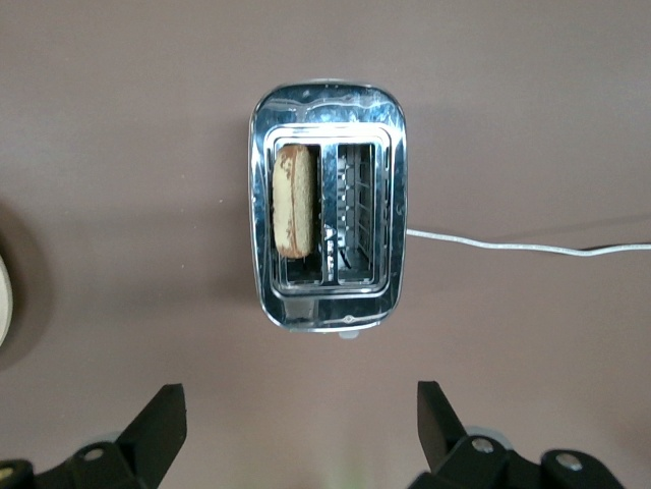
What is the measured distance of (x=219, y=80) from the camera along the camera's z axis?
20.27 inches

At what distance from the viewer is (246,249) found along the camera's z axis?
56.6 cm

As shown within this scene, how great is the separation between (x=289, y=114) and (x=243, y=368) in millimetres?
408

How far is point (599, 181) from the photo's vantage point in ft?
1.91

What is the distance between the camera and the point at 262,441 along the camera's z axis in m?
0.64

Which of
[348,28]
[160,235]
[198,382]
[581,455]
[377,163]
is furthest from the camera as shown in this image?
[198,382]

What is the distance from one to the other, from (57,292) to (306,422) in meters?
0.42

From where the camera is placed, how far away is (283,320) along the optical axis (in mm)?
401

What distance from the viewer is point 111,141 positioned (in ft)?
1.71

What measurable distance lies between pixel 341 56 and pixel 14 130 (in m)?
0.44

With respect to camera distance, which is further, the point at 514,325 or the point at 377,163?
the point at 514,325

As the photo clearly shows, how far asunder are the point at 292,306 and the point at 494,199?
358mm

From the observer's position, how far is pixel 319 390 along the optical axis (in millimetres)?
624

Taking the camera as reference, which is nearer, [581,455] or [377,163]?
[581,455]

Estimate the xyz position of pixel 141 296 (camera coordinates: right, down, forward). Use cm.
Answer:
(-27.1, 7.4, 57.0)

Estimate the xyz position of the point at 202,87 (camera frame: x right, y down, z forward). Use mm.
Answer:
(-164, -209, 515)

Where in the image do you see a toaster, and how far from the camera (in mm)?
(328,305), 400 mm

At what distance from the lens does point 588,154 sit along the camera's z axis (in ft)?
1.88
